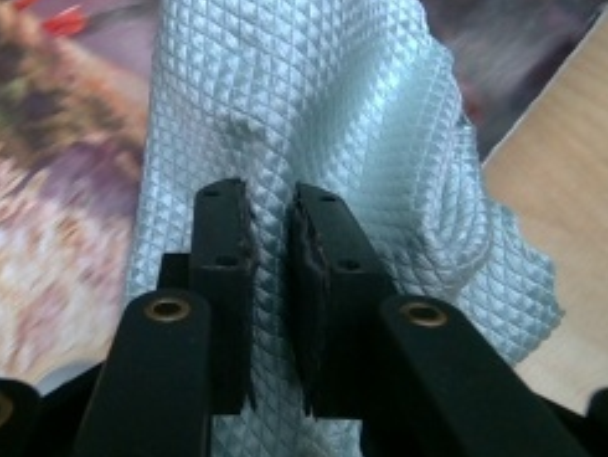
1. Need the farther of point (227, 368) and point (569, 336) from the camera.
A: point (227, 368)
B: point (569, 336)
B: point (569, 336)
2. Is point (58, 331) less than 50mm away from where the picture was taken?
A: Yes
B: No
B: No
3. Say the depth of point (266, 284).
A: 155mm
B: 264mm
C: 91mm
C: 91mm
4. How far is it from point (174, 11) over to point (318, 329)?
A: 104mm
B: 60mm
B: 60mm
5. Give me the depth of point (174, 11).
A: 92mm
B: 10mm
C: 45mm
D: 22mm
A: 92mm
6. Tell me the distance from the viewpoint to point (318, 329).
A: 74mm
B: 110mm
A: 74mm
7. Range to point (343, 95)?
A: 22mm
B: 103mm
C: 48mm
B: 103mm
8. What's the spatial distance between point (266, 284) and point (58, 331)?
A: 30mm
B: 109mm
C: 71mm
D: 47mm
D: 47mm
